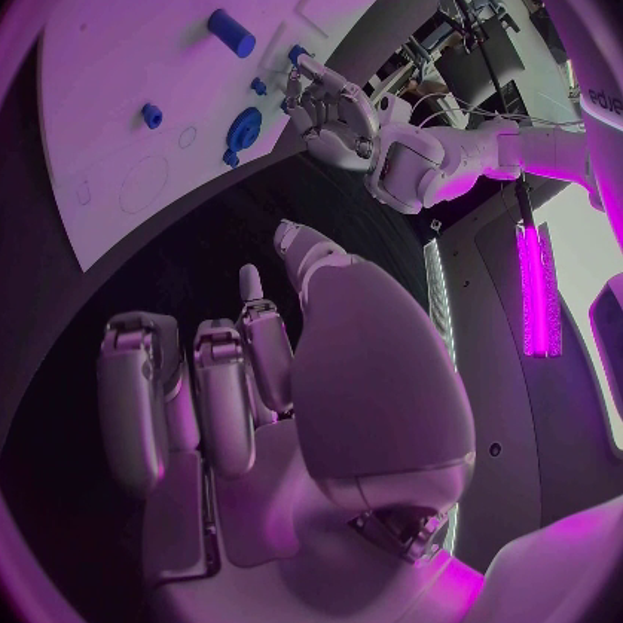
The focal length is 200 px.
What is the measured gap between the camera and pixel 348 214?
4.814 ft

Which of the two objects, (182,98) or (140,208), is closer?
(182,98)

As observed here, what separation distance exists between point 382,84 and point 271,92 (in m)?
1.607

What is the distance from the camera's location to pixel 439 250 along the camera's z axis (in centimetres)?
239.0

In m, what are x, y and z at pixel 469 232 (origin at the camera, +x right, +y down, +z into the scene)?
(2.069, -0.804, 2.055)

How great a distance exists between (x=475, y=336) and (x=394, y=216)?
1.413 meters

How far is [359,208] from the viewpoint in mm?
1620

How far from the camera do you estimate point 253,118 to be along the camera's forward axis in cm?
22.7

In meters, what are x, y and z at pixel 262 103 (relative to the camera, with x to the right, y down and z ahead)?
(-0.074, -0.249, 0.231)

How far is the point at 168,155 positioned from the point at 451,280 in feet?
8.291

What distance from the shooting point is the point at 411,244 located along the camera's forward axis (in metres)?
2.358

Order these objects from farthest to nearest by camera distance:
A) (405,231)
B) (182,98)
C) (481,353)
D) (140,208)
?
(405,231)
(481,353)
(140,208)
(182,98)

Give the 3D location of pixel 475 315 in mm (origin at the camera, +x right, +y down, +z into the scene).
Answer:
(1538, 51, 1513)

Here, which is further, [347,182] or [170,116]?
[347,182]

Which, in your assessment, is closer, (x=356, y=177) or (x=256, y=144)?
(x=256, y=144)

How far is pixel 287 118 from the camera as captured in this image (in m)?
0.328

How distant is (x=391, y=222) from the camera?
2.089 m

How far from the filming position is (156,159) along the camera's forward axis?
0.483 ft

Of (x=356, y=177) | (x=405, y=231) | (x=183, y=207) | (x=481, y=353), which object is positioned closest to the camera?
(x=183, y=207)

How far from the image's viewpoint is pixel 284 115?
31.1 cm

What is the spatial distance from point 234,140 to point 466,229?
9.728 feet

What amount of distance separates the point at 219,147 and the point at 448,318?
216.9cm

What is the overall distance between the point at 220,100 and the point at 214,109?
11 mm
